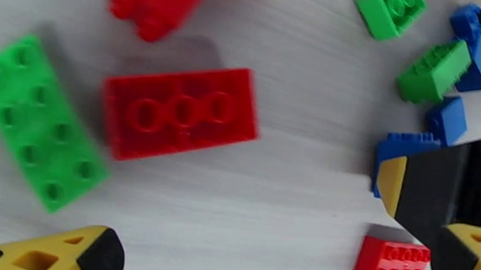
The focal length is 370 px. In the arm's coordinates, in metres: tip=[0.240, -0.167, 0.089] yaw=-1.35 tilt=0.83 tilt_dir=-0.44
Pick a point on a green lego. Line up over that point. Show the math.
Green lego: pixel (431, 78)
Spot straight below the gripper: (171, 208)
Gap right in the image ~ 0.160 m
Gap up in the image ~ 0.071 m
Image right, in the arm's axes = (cos(yaw), sin(yaw)) = (cos(-1.35), sin(-1.35)) = (0.219, -0.976)
Image up, in the arm's axes = (-sin(yaw), cos(yaw)) = (0.976, 0.219)
Move = gap right * image right + gap up * image up = 0.160 * (0.219, -0.976) + 0.071 * (0.976, 0.219) = (0.104, -0.141) m
New position = tip + move = (0.240, -0.167) + (0.104, -0.141) = (0.344, -0.308) m
Distance to move = sqrt(0.104**2 + (-0.141)**2) = 0.175 m
Lined up before the move (within 0.02 m)? 0.175 >= 0.02, so no
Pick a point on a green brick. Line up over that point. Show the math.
Green brick: pixel (60, 162)
Spot straight below the gripper: (171, 208)
Gap right in the image ~ -0.051 m
Gap up in the image ~ 0.022 m
Image right, in the arm's axes = (cos(yaw), sin(yaw)) = (cos(-1.35), sin(-1.35)) = (0.219, -0.976)
Image up, in the arm's axes = (-sin(yaw), cos(yaw)) = (0.976, 0.219)
Move = gap right * image right + gap up * image up = -0.051 * (0.219, -0.976) + 0.022 * (0.976, 0.219) = (0.010, 0.055) m
New position = tip + move = (0.240, -0.167) + (0.010, 0.055) = (0.250, -0.112) m
Distance to move = sqrt(0.010**2 + 0.055**2) = 0.056 m
Lined up before the move (within 0.02 m)? 0.056 >= 0.02, so no
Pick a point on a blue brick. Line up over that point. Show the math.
Blue brick: pixel (445, 118)
Spot straight below the gripper: (171, 208)
Gap right in the image ~ 0.203 m
Gap up in the image ~ 0.045 m
Image right, in the arm's axes = (cos(yaw), sin(yaw)) = (cos(-1.35), sin(-1.35)) = (0.219, -0.976)
Image up, in the arm's axes = (-sin(yaw), cos(yaw)) = (0.976, 0.219)
Move = gap right * image right + gap up * image up = 0.203 * (0.219, -0.976) + 0.045 * (0.976, 0.219) = (0.088, -0.188) m
New position = tip + move = (0.240, -0.167) + (0.088, -0.188) = (0.328, -0.355) m
Distance to move = sqrt(0.088**2 + (-0.188)**2) = 0.208 m
Lined up before the move (within 0.02 m)? 0.208 >= 0.02, so no
